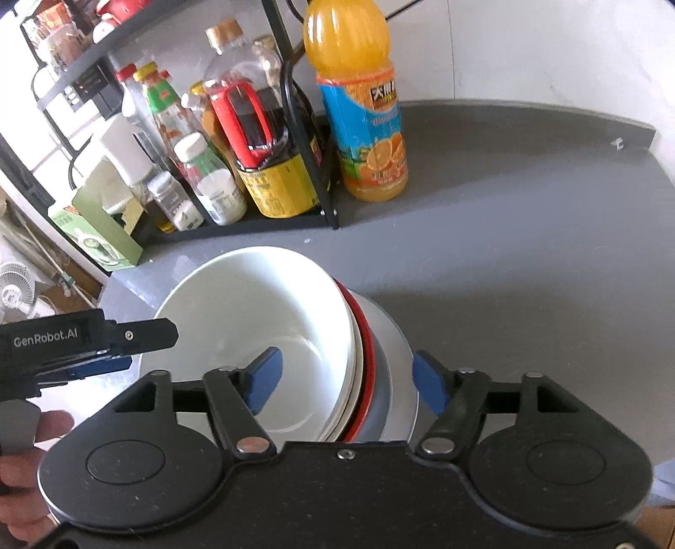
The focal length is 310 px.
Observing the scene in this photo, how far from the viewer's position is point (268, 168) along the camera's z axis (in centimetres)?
31.1

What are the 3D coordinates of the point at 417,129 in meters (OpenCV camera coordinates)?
(0.112, -0.240, 0.456)

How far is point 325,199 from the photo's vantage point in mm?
339

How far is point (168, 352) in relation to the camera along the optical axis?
198 millimetres

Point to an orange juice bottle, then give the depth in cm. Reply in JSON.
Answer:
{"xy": [363, 114], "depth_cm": 27.9}

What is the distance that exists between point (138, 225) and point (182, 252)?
6.26 inches

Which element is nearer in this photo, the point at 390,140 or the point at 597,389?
the point at 597,389

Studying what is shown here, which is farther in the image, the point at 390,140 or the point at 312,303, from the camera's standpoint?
the point at 390,140

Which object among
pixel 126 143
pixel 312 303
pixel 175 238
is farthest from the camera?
pixel 175 238

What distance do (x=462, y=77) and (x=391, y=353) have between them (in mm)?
415

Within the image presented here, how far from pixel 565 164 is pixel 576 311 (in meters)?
0.249

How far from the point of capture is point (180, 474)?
0.042 meters

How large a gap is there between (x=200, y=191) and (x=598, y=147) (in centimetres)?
64.1

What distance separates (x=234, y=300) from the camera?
22.7 cm

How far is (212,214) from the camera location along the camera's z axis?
40.0 cm

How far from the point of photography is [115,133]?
0.294m

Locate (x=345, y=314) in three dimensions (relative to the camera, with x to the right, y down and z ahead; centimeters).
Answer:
(-0.2, 2.0, 16.6)

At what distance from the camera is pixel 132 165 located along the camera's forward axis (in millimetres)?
343
